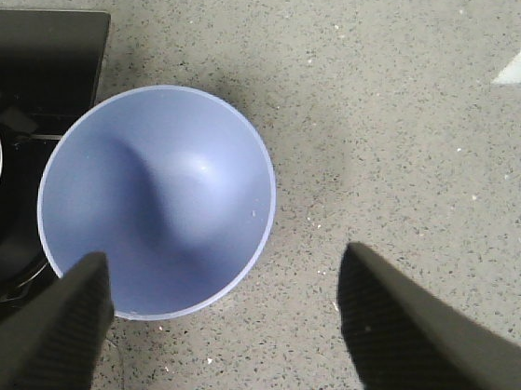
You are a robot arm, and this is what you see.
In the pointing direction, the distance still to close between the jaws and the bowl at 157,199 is 214 millimetres.
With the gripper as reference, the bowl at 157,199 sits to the left.
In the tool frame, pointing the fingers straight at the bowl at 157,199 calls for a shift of 50 millimetres to the left and 81 millimetres down.
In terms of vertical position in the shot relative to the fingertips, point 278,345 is further down.
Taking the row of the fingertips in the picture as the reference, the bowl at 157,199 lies above it.
